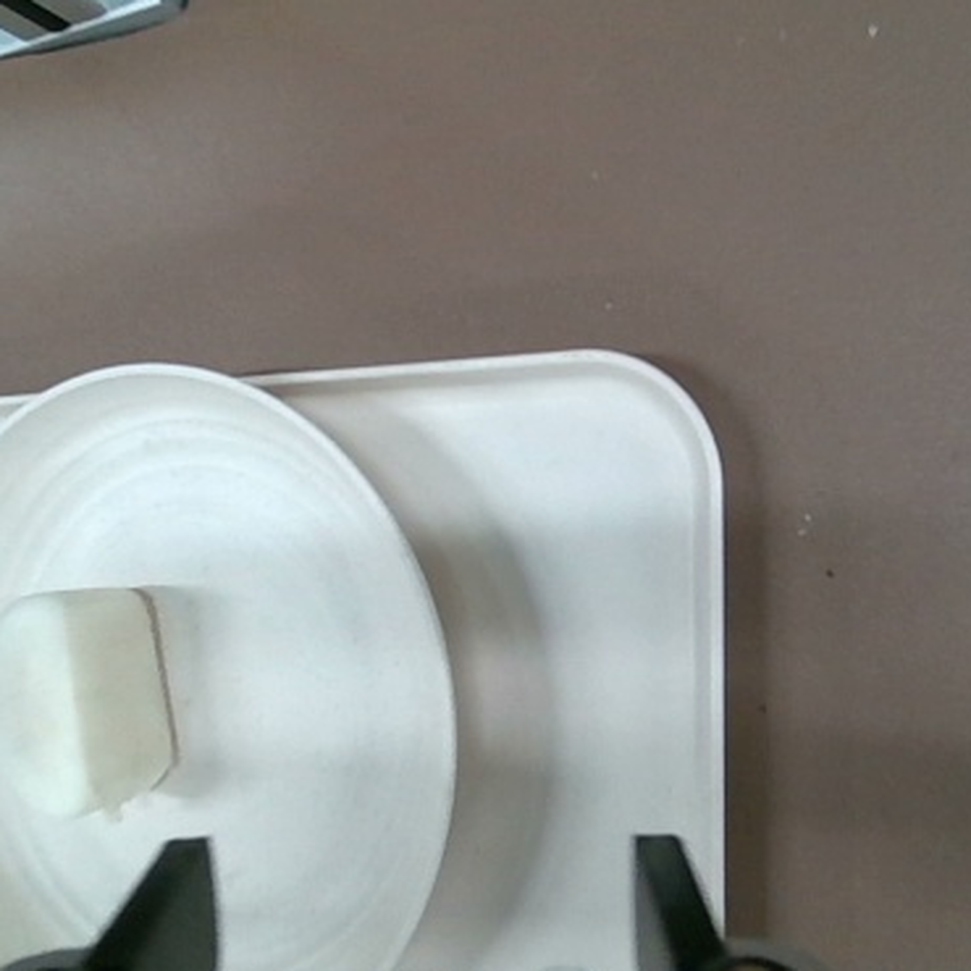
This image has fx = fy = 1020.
* **tool-frame up/down offset to the plate seen at (x=300, y=583):** Up: 2.3 centimeters.
* **gripper tip distance to the bun seen at (x=90, y=699):** 15.0 centimeters.
* **end effector to the plate seen at (x=300, y=583) axial:** 12.9 centimeters.
* **lateral correction for the plate seen at (x=300, y=583):** Left.
